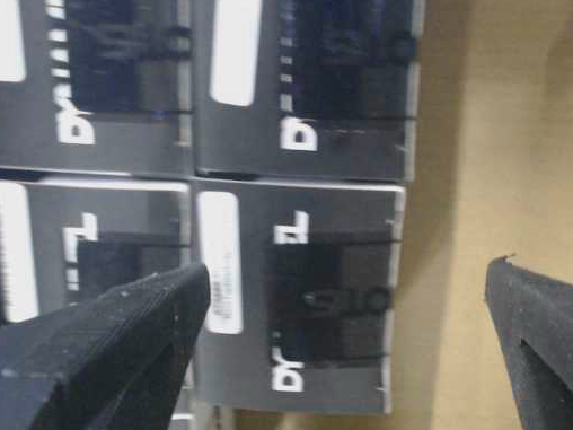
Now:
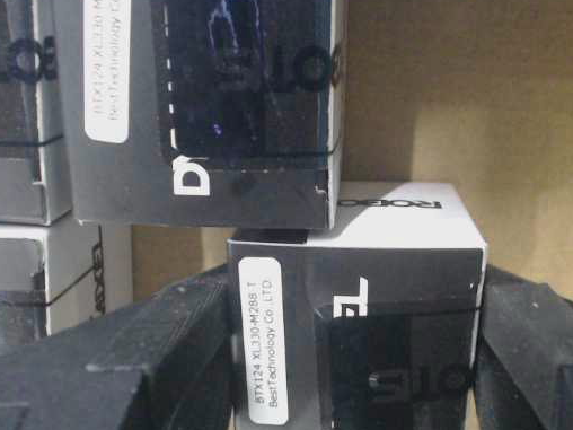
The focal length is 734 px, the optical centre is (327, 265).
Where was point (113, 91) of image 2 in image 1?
[239, 65]
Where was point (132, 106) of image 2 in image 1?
[256, 79]
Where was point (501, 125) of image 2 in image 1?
[539, 101]
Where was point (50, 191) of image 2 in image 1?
[187, 148]
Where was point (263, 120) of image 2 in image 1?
[360, 90]
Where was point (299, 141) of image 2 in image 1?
[388, 107]
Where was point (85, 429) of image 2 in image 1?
on the gripper
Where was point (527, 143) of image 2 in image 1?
[561, 116]
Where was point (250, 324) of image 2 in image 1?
moved
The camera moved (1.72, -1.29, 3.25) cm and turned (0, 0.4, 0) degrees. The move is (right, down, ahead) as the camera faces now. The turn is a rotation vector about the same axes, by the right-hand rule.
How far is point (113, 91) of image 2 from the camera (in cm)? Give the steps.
Match in image 1: (239, 65)
Lens distortion: small
Corrected for the turn = (239, 65) rotated by (0, -0.4, 0) degrees = (234, 65)
Shift in x = 234 − 113 = 121 px
Pixels from centre = 234 − 327 = -93 px
Depth = (focal length × move right − pixels from centre × move ahead) ÷ shift = (734 × 1.72 − (-93) × 3.25) ÷ 121 = (1262.48 − (-302.25)) ÷ 121 = 1564.73 ÷ 121 = 12.9 cm
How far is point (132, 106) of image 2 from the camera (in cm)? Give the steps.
Match in image 1: (256, 79)
Lens distortion: small
Corrected for the turn = (256, 79) rotated by (0, -0.4, 0) degrees = (251, 79)
Shift in x = 251 − 132 = 119 px
Pixels from centre = 251 − 327 = -76 px
Depth = (focal length × move right − pixels from centre × move ahead) ÷ shift = (734 × 1.72 − (-76) × 3.25) ÷ 119 = (1262.48 − (-247)) ÷ 119 = 1509.48 ÷ 119 = 12.7 cm
